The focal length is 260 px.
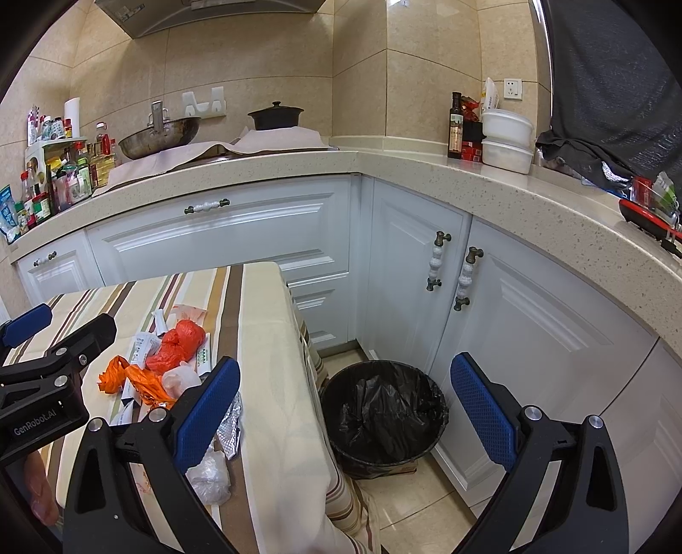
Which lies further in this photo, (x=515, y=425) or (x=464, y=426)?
(x=464, y=426)

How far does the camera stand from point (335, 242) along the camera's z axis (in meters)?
0.78

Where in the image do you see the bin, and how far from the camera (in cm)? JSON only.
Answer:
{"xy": [384, 414], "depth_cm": 56.2}

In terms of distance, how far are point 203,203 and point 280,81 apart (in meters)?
0.78

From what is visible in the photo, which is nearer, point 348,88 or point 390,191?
point 390,191

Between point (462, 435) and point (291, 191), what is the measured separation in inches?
28.49

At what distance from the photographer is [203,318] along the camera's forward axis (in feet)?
1.25

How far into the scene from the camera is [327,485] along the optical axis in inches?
7.46

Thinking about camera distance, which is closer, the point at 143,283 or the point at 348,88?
the point at 143,283

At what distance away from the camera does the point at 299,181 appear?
0.64 m

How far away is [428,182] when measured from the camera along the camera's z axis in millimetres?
413

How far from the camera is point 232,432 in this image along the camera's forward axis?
8.39 inches

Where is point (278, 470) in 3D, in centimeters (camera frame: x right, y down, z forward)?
(-6.2, 17.3, 19.6)

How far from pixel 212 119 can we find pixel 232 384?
1196 millimetres

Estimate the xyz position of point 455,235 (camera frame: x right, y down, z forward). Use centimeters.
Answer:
(19.1, -8.9, 41.6)

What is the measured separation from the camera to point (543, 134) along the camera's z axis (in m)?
0.58

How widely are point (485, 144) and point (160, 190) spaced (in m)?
0.94

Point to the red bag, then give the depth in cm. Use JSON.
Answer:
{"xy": [179, 343], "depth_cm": 29.5}

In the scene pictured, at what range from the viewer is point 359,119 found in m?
0.83
